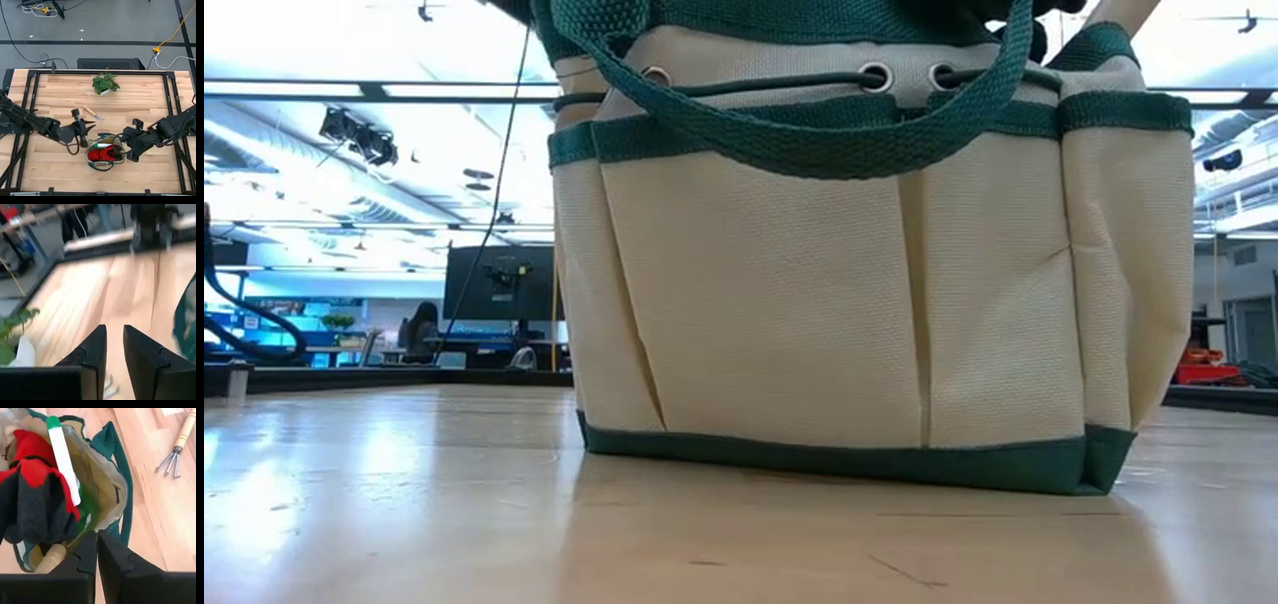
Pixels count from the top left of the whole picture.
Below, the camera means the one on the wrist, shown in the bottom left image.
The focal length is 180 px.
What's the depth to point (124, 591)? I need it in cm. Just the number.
6
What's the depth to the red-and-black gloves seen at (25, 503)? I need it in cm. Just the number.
10
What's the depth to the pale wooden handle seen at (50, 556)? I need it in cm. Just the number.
16
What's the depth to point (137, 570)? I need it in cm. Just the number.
6
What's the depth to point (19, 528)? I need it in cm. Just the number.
10
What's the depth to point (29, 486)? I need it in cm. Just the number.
10
